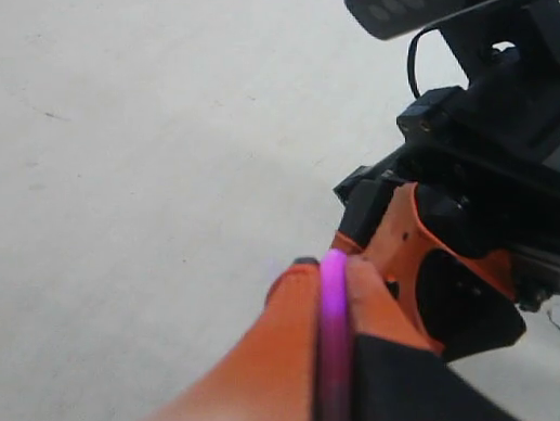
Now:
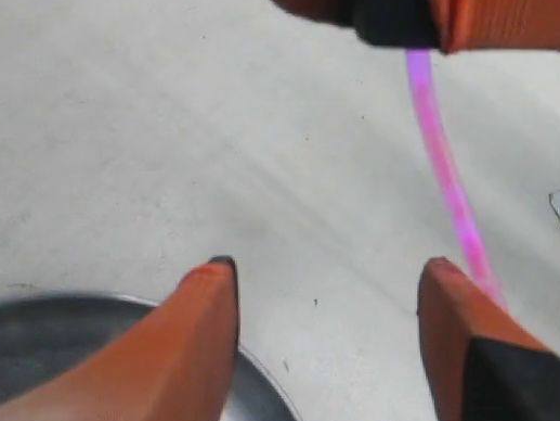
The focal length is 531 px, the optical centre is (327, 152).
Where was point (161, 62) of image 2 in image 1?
[149, 301]
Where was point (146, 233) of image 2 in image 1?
out of view
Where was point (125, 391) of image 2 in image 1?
on the gripper
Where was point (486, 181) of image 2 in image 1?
hidden
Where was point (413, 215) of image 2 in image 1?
hidden
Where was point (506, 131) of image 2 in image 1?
hidden
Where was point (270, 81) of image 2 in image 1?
[251, 286]
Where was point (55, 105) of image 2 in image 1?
[59, 375]
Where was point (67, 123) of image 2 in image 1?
[72, 389]
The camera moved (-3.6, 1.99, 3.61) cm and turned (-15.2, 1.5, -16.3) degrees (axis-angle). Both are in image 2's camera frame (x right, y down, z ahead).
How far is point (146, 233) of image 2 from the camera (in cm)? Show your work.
Match in image 1: out of view, so can't triangulate
Depth ≈ 28.1 cm
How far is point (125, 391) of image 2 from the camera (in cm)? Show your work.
Match in image 1: it moves with the camera, so can't triangulate
Depth ≈ 6.6 cm
